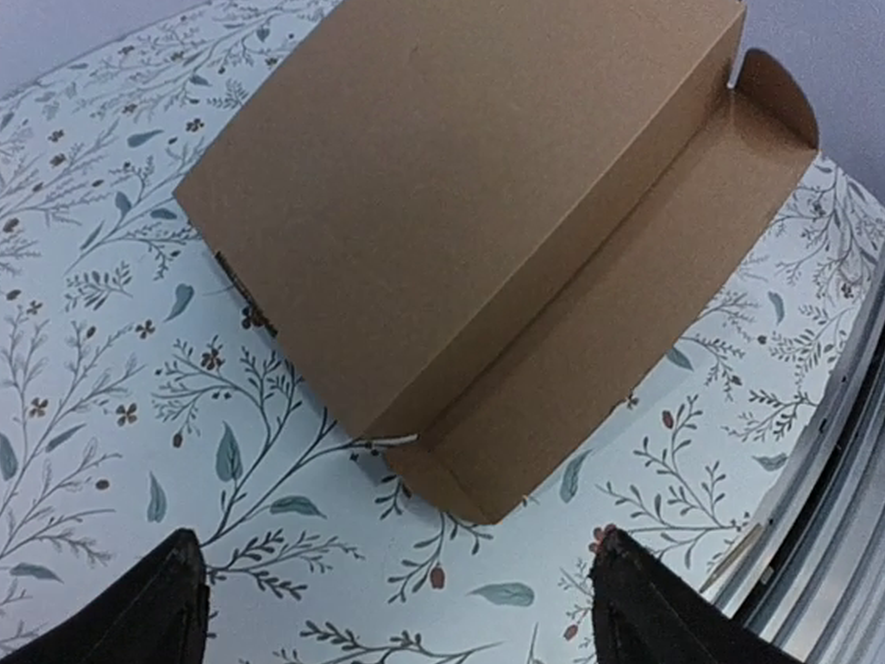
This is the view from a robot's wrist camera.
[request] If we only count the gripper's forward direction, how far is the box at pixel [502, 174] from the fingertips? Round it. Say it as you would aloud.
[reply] fifteen centimetres
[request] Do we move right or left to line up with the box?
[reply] right
